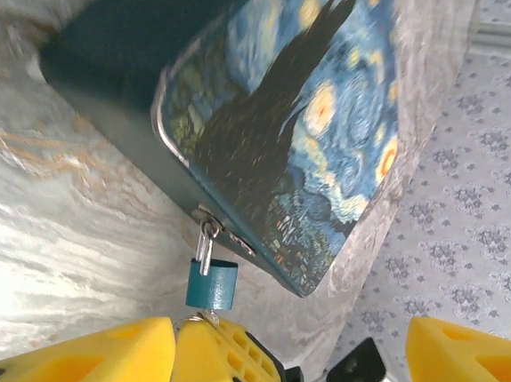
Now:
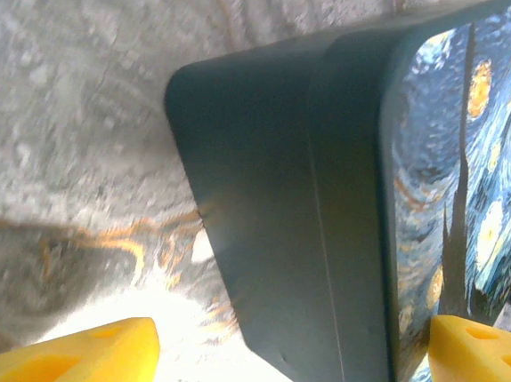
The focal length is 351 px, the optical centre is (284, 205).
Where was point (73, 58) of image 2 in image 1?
out of view
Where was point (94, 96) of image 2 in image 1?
out of view
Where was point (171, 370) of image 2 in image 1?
out of view
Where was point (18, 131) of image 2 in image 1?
out of view
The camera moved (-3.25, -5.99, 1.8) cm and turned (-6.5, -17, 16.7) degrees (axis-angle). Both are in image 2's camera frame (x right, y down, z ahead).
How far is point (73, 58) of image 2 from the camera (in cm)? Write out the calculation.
Same point in image 1: out of view, so can't triangulate
Depth ≈ 8.6 cm
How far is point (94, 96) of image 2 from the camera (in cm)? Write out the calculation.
Same point in image 1: out of view, so can't triangulate
Depth ≈ 9.1 cm
